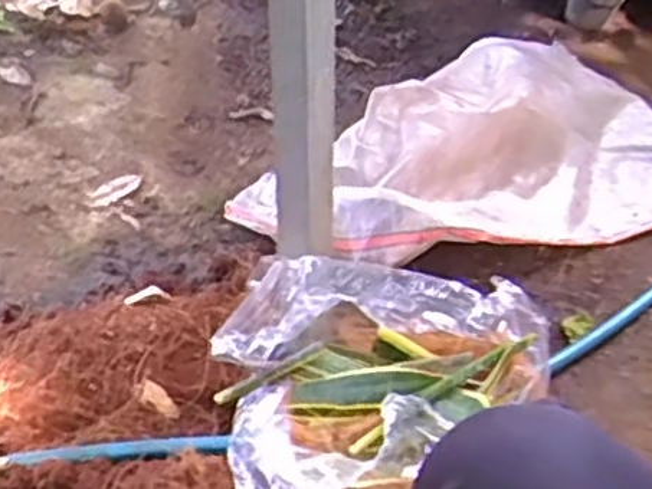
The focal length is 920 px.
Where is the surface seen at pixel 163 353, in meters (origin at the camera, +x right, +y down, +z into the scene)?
(-0.181, 0.121, 1.035)

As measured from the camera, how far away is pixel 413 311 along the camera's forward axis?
0.88 m

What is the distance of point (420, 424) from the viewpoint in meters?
0.87

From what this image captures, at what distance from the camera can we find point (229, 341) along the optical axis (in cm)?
95.8

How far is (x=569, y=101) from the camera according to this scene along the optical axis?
1489 mm

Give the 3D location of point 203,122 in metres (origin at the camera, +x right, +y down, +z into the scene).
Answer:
(-0.196, -0.195, 1.487)

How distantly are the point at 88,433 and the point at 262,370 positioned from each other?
192mm

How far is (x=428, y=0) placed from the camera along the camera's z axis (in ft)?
6.33

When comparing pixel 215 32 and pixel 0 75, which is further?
pixel 215 32

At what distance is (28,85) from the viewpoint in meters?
1.54

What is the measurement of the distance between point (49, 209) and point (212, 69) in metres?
0.47

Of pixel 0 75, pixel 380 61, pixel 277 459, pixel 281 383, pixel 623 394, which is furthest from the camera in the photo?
pixel 380 61

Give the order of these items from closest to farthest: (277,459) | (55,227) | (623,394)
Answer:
(277,459) < (623,394) < (55,227)

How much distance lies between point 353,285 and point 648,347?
472 millimetres

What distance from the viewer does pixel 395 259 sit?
3.994 ft

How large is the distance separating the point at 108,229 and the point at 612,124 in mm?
844

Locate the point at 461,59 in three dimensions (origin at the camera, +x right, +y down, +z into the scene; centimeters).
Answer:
(22.7, -31.0, 154.0)

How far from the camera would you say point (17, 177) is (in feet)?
4.42

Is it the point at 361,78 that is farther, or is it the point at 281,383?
the point at 361,78

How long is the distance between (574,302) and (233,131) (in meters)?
0.60

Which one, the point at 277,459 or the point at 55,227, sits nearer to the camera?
the point at 277,459

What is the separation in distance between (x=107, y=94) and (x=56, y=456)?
0.78 m

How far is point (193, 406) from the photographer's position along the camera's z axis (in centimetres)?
99.8
